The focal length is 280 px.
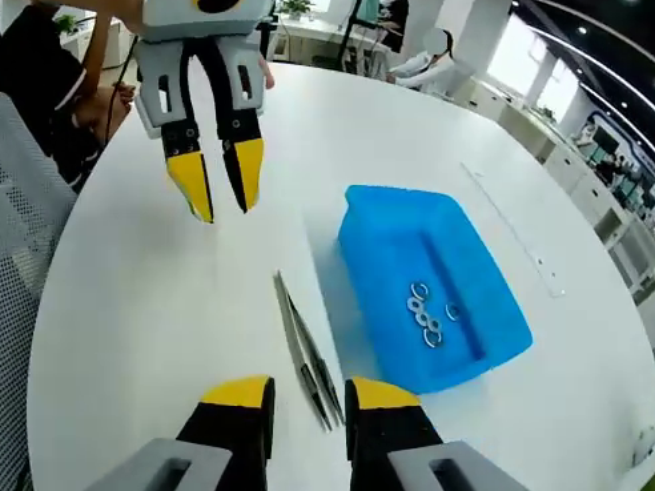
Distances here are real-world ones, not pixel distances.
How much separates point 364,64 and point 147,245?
244.6 centimetres

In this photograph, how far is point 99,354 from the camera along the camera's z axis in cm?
13.1

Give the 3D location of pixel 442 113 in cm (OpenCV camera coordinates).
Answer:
(33.2, -37.7, 69.6)

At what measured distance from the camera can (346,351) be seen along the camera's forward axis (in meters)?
0.189

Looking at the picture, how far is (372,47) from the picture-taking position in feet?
6.138

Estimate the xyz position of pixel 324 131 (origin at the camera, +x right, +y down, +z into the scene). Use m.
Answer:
(-0.004, -0.172, 0.399)

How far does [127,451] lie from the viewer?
10.0 centimetres

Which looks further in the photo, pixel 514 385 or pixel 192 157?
pixel 514 385

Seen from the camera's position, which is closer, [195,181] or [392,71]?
[195,181]

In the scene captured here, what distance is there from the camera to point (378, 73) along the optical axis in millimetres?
2147

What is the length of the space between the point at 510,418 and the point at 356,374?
0.521 feet

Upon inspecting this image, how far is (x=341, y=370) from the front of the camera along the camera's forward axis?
17.9 centimetres

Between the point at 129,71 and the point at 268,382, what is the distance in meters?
4.054

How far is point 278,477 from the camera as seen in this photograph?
0.121m

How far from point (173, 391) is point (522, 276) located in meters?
0.396

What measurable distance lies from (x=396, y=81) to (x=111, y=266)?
7.219 feet

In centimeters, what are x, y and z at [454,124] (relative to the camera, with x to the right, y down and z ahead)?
(34.8, -32.9, 66.1)

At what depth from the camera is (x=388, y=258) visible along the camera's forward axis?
0.256 metres

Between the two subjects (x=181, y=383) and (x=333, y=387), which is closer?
(x=181, y=383)

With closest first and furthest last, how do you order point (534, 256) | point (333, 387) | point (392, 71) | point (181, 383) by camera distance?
point (181, 383), point (333, 387), point (534, 256), point (392, 71)

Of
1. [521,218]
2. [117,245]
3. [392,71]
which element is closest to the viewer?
[117,245]

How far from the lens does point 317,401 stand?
0.159 meters

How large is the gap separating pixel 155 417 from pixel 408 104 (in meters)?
0.766
